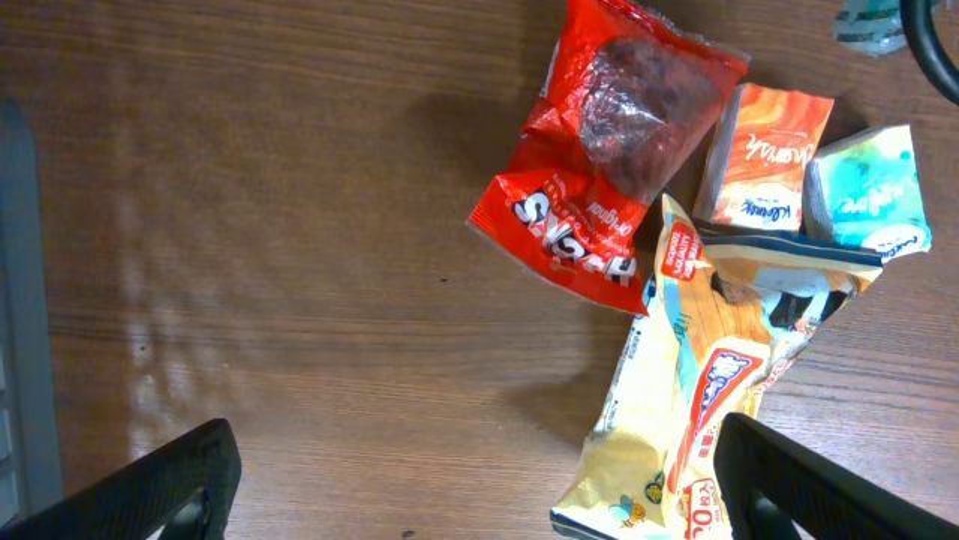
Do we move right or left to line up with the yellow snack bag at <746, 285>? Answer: right
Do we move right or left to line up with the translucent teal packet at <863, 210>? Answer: right
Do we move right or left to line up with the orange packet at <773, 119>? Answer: right
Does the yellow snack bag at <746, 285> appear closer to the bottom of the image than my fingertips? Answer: no
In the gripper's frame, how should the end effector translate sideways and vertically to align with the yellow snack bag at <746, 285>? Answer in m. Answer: right 0.133 m, down 0.040 m
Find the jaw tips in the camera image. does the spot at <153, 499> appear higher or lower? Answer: lower
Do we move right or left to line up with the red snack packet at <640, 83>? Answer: right
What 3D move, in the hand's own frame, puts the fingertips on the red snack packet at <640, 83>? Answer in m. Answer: right 0.079 m, up 0.050 m, forward 0.187 m
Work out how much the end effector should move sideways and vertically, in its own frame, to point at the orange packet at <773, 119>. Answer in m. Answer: right 0.154 m, up 0.033 m
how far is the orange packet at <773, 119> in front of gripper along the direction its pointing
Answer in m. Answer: 0.192 m
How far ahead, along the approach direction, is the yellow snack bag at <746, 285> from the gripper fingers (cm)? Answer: 14.3 cm
